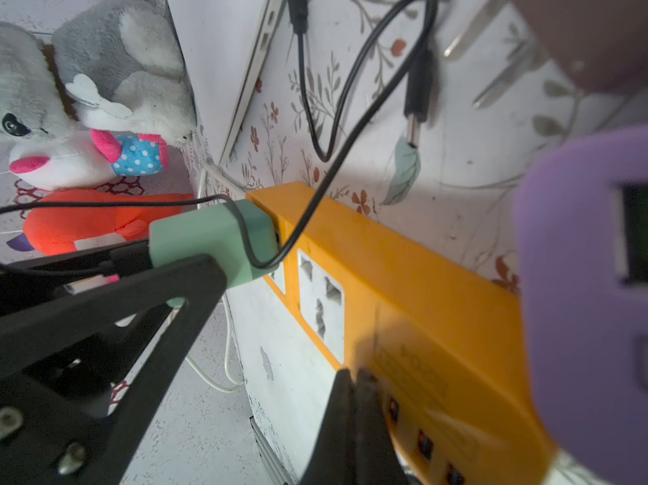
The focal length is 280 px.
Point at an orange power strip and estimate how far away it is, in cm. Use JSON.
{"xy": [432, 323], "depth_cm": 7.0}
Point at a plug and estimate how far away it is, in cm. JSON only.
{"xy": [421, 74], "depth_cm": 8.2}
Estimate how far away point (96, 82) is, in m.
0.298
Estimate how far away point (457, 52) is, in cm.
7.8
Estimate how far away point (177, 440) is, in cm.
54.2
